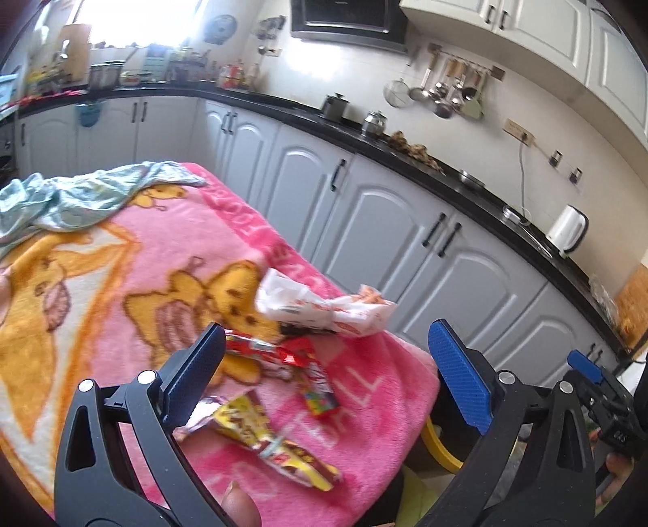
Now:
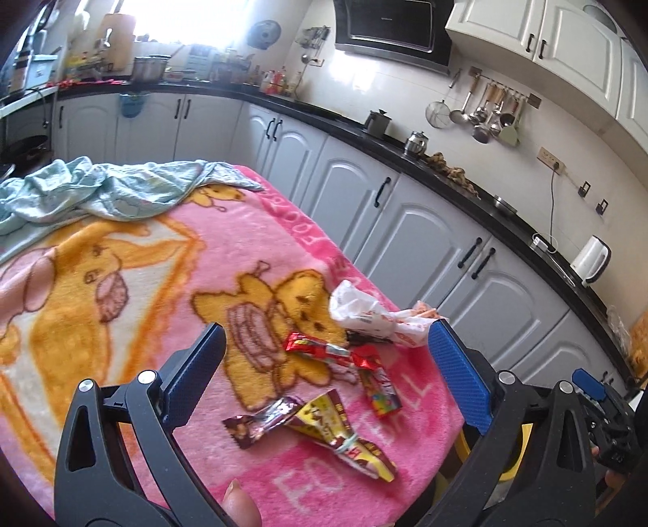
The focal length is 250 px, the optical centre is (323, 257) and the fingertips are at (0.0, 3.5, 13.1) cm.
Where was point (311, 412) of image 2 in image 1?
[228, 414]
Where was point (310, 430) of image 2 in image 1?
[230, 433]
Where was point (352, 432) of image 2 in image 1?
[277, 435]
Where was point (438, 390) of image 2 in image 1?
[392, 383]
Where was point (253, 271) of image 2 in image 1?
[186, 267]
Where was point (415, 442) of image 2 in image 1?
[364, 443]
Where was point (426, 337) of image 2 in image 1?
[372, 326]
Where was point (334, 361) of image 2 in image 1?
[260, 357]
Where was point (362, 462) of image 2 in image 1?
[291, 469]
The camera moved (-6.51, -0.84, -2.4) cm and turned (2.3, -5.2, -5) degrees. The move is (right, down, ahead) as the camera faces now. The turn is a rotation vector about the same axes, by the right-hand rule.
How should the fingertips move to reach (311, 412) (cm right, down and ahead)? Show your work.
Match in image 1: (228, 414)
Lens distortion: too large to triangulate
Depth by eye ≈ 19.3 cm
Right of the camera ≈ -1.1 cm
Down from the camera ≈ 13.9 cm
From the fingertips = (right, down, depth) - fingertips = (-1.1, 13.9, 19.3) - (0.0, 3.5, 13.1) = (-1.1, 10.4, 6.2) cm
Between the fingers? no
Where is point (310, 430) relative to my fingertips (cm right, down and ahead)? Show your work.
Match in image 1: (230, 433)
Lens distortion: too large to triangulate
Depth by eye ≈ 18.6 cm
Right of the camera ≈ -1.2 cm
Down from the camera ≈ 15.6 cm
From the fingertips = (right, down, depth) - fingertips = (-1.2, 15.6, 18.6) - (0.0, 3.5, 13.1) = (-1.2, 12.1, 5.5) cm
Between the fingers? no
